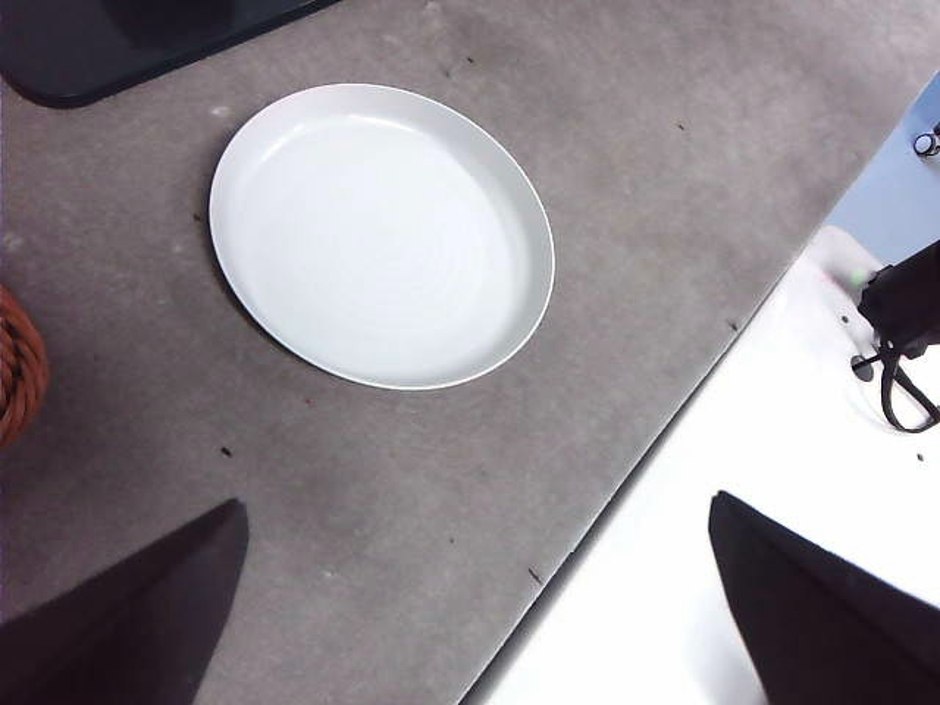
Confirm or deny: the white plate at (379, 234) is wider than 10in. No
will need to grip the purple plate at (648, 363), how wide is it Not in frame
